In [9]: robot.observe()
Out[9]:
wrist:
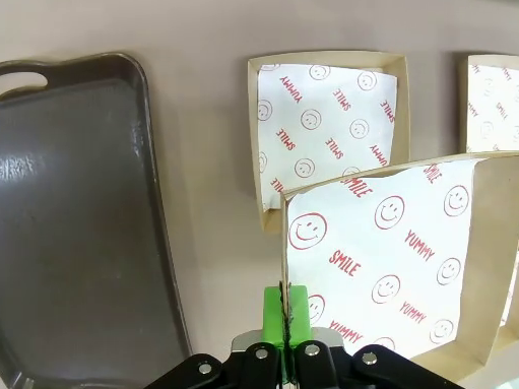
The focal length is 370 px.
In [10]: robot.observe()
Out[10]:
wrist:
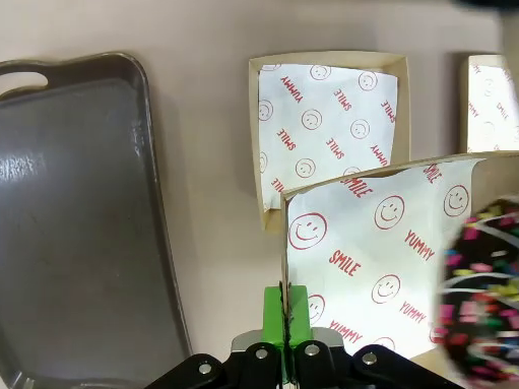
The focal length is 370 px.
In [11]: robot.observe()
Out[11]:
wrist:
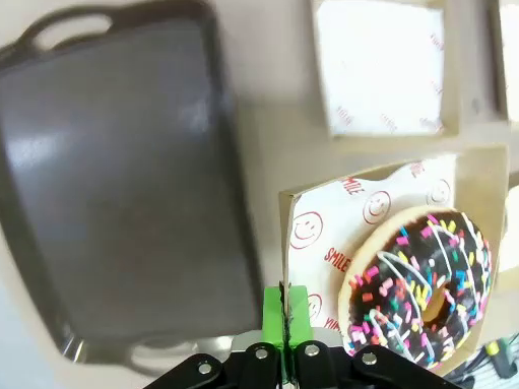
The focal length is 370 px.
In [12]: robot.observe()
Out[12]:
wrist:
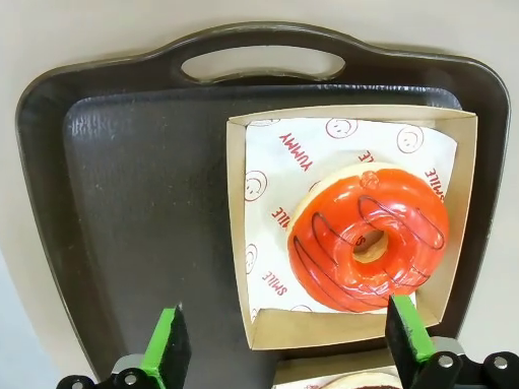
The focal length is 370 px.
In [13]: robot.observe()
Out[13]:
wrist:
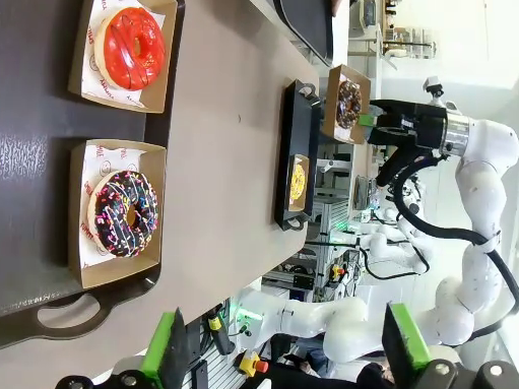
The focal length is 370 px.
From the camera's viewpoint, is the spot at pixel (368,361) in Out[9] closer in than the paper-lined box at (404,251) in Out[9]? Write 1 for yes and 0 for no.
1
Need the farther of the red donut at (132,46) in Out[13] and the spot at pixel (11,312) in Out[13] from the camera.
The red donut at (132,46) in Out[13].
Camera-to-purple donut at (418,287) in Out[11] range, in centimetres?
About 16.4 cm.
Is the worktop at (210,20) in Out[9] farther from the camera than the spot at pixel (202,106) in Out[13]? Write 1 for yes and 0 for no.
0
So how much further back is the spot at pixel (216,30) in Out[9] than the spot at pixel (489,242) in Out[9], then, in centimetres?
About 12.2 cm.
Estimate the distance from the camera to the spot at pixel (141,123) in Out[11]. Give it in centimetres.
About 33.2 cm.
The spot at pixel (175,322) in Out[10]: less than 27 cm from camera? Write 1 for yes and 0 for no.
0
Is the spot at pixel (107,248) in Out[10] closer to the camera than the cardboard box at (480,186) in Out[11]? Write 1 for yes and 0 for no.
0
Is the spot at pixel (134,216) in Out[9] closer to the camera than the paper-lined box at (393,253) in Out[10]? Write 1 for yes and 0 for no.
0
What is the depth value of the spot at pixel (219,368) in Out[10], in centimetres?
About 9.7 cm.
